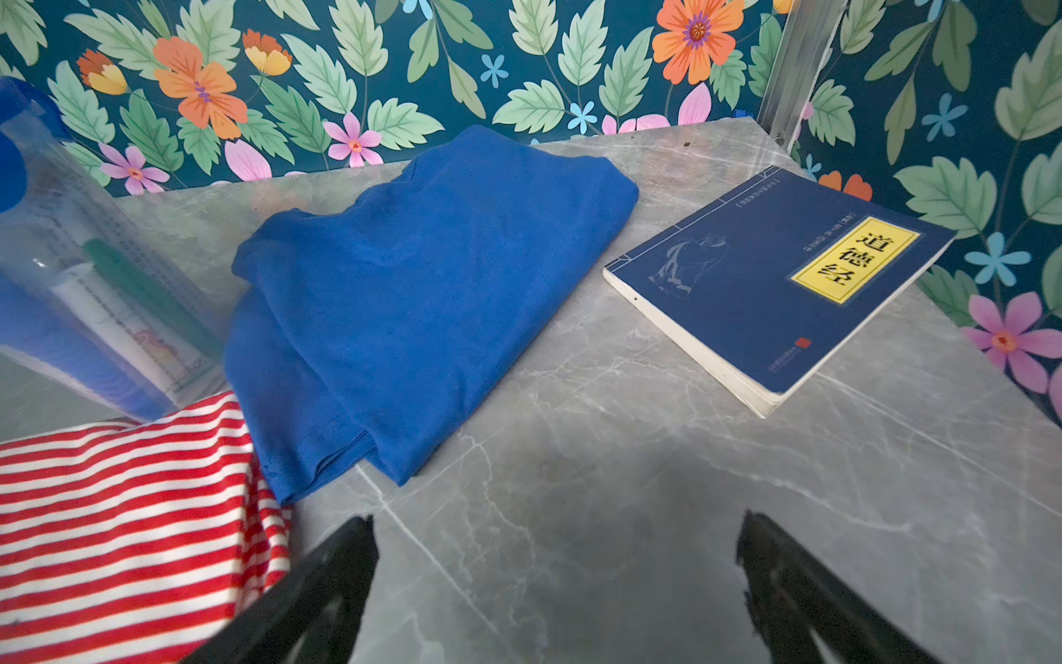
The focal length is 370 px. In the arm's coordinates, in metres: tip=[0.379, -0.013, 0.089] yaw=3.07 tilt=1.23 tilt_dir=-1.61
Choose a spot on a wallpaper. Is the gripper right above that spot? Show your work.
Wallpaper: at (931, 125)
Spot straight below the gripper: (568, 595)
Offset right in the picture: about 0.285 m
Offset up in the picture: about 0.261 m
Picture right, in the arm's axes = (cos(yaw), sin(yaw)) = (cos(3.07), sin(3.07)) = (-0.997, 0.072)
Picture up, in the arm's axes = (-sin(yaw), cos(yaw)) = (-0.072, -0.997)
Move = offset right * picture right + offset up * picture up = 0.285 * (-0.997, 0.072) + 0.261 * (-0.072, -0.997) = (-0.303, -0.240) m
Target = tip + move = (0.379, -0.013) + (-0.303, -0.240) = (0.076, -0.253) m
Length of the move = sqrt((-0.303)^2 + (-0.240)^2) = 0.387 m
Lined up (within 0.02 m)? 0.387 >= 0.02, so no
